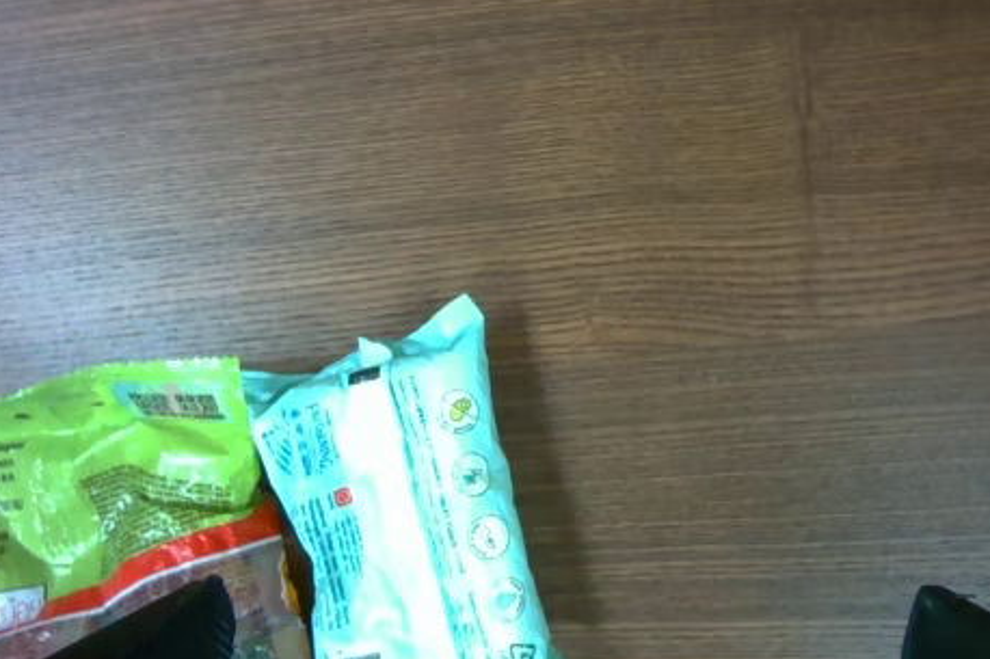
<question>Is the packet at (375, 435) rightward of where the gripper currently is? Reply YES or NO.</question>
<answer>NO</answer>
<question>What's the remaining forward stroke to the packet at (375, 435) (millimetres)?</question>
<answer>107mm</answer>
